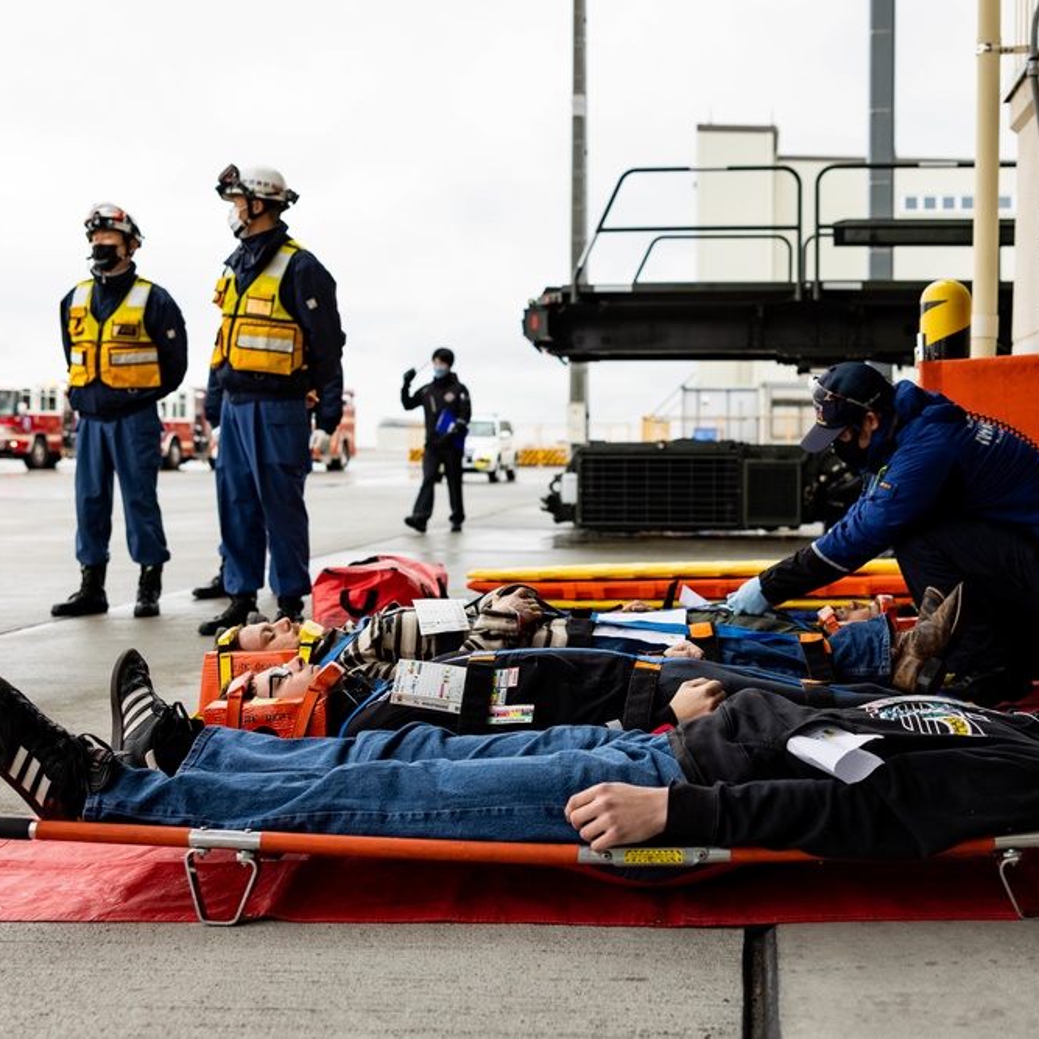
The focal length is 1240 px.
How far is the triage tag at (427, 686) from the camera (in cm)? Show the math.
Edges: (392, 680), (463, 691)
Real span ≈ 18.0 cm
Span in the image = √((463 - 392)² + (691 - 680)²) = 72 px
Distance = focal length × real span / span in the image = 1240 × 18.0 / 72 = 310.0 cm
